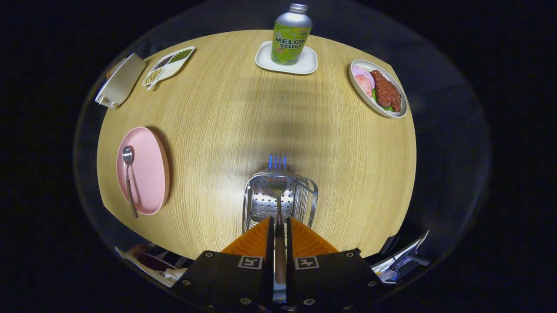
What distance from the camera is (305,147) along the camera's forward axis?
24.3 centimetres

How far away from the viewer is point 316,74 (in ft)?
0.813

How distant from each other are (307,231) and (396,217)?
346mm

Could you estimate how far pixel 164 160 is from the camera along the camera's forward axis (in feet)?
0.623

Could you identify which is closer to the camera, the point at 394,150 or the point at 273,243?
the point at 273,243

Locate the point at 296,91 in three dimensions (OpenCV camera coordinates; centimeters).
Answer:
(2.9, -15.8, 24.3)

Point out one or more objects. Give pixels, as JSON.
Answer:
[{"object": "pink plate", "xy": [150, 174]}, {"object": "spoon", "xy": [129, 178]}, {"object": "wire cutlery holder", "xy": [264, 204]}]

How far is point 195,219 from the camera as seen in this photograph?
0.219 meters

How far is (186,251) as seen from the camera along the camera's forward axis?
0.207m

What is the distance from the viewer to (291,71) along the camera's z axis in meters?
0.237

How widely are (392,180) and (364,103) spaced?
217 mm

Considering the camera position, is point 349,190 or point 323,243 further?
point 349,190

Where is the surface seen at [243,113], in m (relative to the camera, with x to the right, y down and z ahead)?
(-0.068, -0.099, 0.233)

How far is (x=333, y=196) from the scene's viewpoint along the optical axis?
0.246 meters

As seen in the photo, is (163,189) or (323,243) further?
(163,189)

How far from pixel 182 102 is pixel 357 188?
1.349ft

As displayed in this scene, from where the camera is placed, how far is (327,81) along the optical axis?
25.0 cm

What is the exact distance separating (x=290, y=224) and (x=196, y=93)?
0.311m
